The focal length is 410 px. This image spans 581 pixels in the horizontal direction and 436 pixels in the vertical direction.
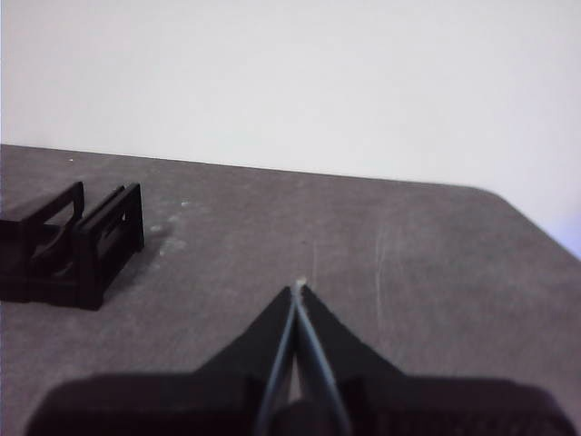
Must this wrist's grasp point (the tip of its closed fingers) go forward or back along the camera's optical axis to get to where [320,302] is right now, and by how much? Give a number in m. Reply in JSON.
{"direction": "back", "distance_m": 0.020}

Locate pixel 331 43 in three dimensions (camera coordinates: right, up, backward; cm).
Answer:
(5.5, 27.9, -66.1)

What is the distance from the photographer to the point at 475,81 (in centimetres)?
68.2

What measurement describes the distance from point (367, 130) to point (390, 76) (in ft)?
0.310

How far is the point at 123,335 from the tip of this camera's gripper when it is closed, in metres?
0.258

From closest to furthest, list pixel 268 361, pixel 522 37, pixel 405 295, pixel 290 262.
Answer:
1. pixel 268 361
2. pixel 405 295
3. pixel 290 262
4. pixel 522 37

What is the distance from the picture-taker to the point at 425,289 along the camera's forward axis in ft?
1.452

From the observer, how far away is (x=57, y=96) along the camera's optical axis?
0.702 meters

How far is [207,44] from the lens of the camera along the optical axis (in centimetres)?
66.4

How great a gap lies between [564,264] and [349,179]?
1.184 feet

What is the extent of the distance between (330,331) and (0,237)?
47.2 cm

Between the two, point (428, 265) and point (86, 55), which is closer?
point (428, 265)

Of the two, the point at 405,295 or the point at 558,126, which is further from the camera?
the point at 558,126

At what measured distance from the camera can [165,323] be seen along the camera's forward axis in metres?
0.355

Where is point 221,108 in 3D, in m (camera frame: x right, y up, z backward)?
(-0.130, 0.186, -0.706)

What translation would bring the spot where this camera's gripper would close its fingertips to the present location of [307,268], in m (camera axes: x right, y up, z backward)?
(0.011, -0.032, -0.326)

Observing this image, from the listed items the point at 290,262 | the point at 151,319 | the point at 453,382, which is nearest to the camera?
the point at 453,382

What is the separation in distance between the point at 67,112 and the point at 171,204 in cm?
30.7

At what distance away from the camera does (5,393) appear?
0.901ft

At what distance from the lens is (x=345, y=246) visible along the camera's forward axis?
20.21 inches

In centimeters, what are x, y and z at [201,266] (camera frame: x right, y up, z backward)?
(-10.3, -5.4, -44.1)

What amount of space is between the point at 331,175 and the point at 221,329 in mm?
460

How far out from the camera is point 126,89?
0.696 metres

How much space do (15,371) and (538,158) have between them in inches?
31.46

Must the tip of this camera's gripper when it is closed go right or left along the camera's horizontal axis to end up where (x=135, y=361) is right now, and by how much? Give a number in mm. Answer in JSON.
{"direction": "left", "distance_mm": 123}

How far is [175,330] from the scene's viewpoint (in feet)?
1.144

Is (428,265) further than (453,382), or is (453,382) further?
(428,265)
